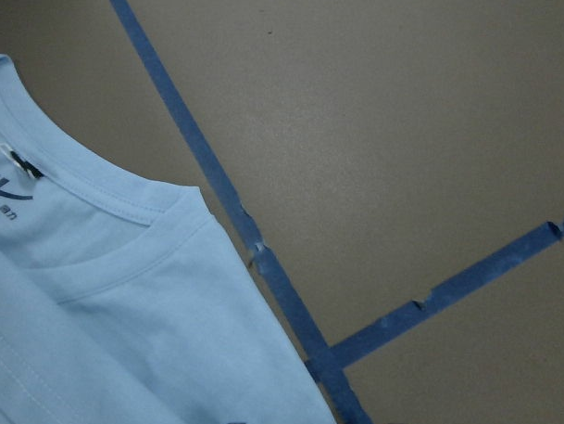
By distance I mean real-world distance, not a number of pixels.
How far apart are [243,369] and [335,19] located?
21.7 centimetres

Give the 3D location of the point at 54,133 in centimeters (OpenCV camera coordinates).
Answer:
(-12.9, -4.5, 24.2)

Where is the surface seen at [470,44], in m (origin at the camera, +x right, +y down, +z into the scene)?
(0.114, -0.101, 0.260)

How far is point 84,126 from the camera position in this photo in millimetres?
243

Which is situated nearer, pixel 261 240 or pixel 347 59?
pixel 261 240

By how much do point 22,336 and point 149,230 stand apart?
2.80 inches

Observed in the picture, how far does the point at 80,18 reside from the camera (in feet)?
0.93

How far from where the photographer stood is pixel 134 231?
212 millimetres

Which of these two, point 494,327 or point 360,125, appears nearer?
point 494,327

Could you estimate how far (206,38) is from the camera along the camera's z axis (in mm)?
271

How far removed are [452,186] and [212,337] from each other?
138 mm

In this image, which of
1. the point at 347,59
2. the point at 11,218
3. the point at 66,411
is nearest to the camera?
the point at 66,411

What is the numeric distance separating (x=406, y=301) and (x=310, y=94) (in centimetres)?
12.8

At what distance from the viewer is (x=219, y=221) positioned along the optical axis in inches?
8.44

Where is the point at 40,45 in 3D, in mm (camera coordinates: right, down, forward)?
(-155, -106, 273)

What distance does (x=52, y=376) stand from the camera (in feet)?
0.59

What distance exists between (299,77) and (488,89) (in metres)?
0.11

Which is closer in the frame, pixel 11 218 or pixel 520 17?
pixel 11 218

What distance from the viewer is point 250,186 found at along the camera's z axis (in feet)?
0.73

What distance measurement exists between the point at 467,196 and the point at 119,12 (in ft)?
0.81

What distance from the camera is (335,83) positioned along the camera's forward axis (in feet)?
0.82

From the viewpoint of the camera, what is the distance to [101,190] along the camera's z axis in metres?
0.22

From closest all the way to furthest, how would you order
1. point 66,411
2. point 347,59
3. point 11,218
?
point 66,411 < point 11,218 < point 347,59
